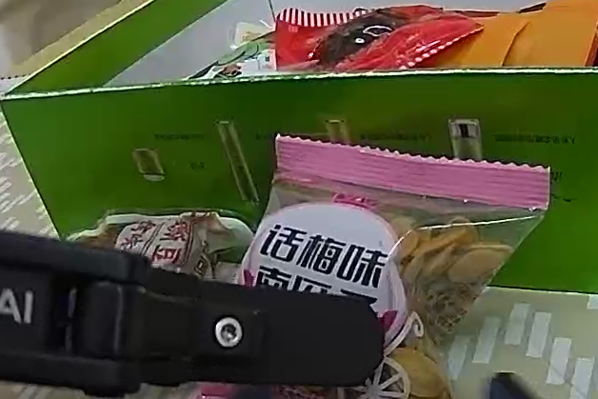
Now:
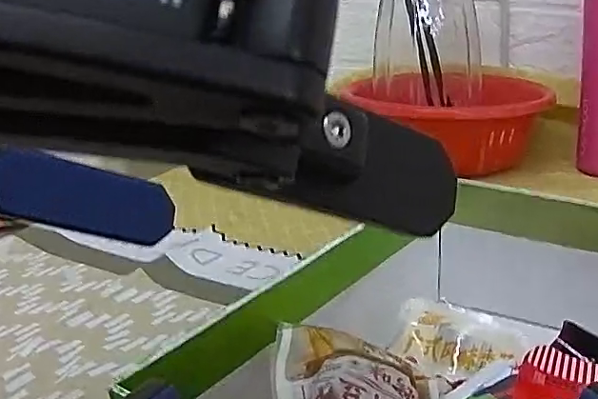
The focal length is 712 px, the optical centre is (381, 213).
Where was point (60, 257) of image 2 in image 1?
out of view
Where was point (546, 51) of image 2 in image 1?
out of view
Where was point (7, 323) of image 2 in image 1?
out of view
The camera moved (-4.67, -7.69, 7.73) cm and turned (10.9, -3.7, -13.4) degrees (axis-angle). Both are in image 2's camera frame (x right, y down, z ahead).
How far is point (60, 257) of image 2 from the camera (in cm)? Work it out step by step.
Same point in image 1: out of view, so can't triangulate
Estimated depth ≈ 43.5 cm
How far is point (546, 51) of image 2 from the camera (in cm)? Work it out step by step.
Same point in image 1: out of view, so can't triangulate
Estimated depth ≈ 66.9 cm
